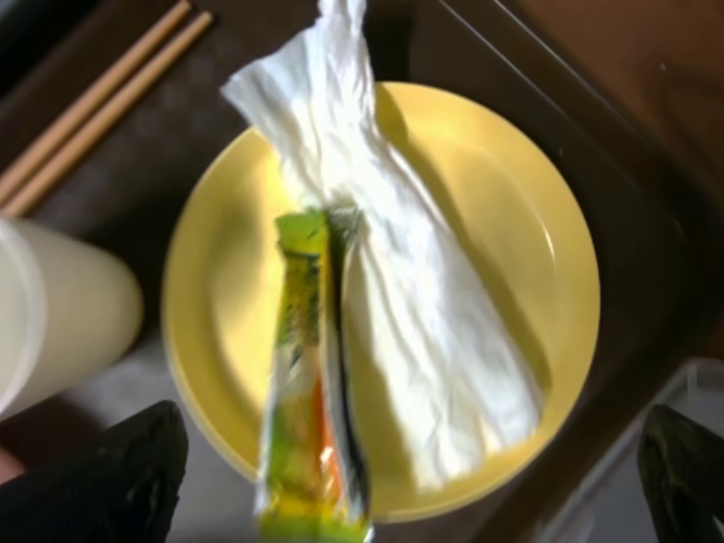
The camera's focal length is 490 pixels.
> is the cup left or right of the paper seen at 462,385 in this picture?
Left
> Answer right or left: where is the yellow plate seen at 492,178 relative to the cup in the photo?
Right
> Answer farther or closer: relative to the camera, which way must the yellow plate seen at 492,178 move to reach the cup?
Closer
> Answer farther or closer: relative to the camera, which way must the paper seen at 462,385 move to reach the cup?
Closer
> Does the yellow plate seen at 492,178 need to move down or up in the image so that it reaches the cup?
Down
